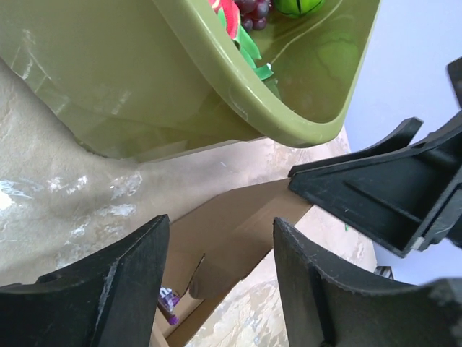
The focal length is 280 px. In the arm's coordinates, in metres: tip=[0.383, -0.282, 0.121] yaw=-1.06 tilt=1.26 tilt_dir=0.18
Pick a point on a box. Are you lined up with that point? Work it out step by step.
Box: at (220, 240)
Where the gripper would land if it went straight down: (123, 233)
Offset right in the picture ≈ 0.015 m
Offset up in the picture ≈ -0.007 m
Picture right, in the arm's axes = (cos(yaw), sin(yaw)) = (cos(-1.06), sin(-1.06)) = (0.489, -0.872)
Picture up, in the arm's axes = (-sin(yaw), cos(yaw)) = (0.872, 0.489)
Move = offset right × picture right + offset up × picture up = 0.015 × (0.489, -0.872) + (-0.007) × (0.872, 0.489) = (0.001, -0.017) m
Goal = tip + move = (0.383, -0.282) + (0.001, -0.017) = (0.384, -0.299) m
Length of the move = √(0.001² + (-0.017)²) = 0.017 m
Lined up (within 0.02 m)? 0.017 < 0.02, so yes
